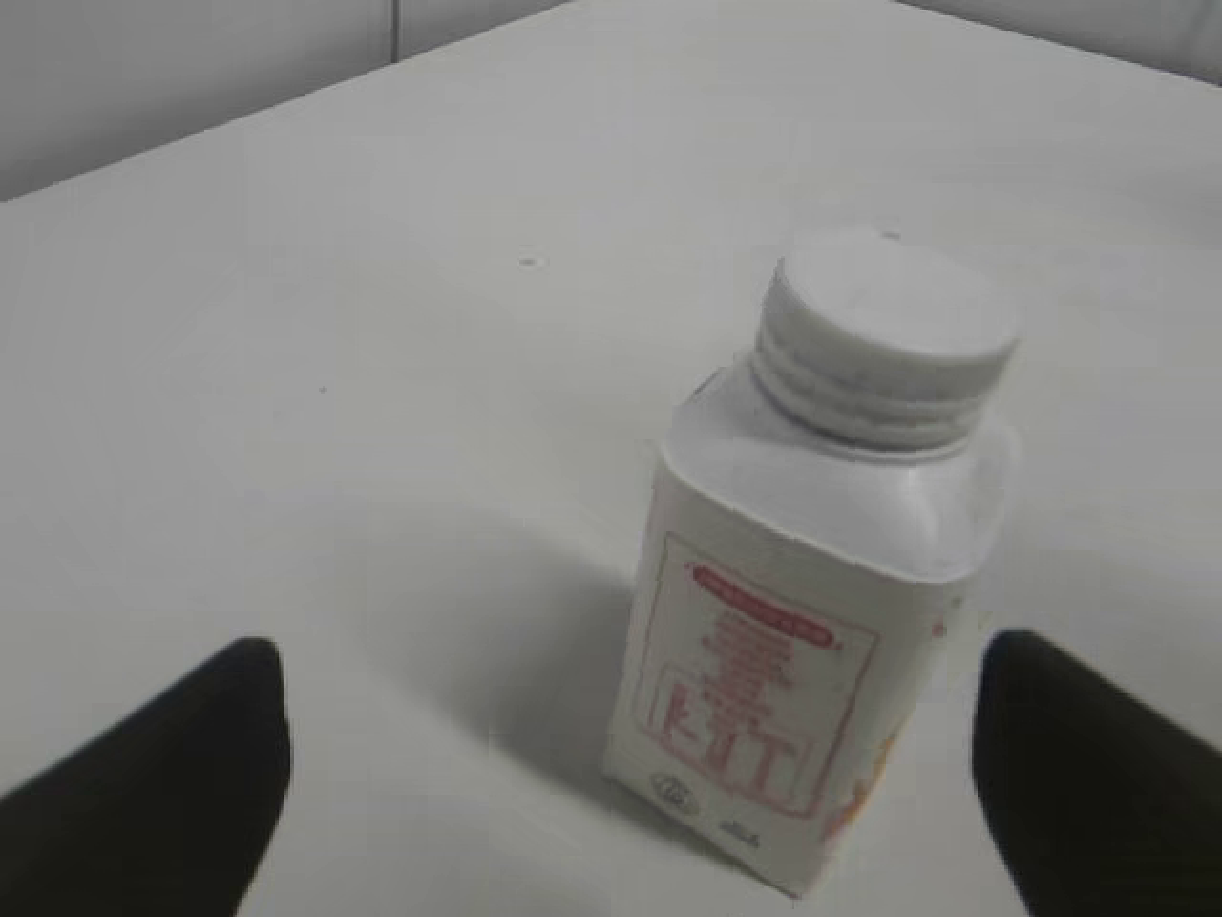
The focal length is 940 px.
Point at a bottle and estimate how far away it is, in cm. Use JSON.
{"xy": [802, 669], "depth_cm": 17.2}
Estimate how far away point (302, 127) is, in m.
0.441
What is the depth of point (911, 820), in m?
0.222
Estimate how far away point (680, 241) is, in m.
0.400
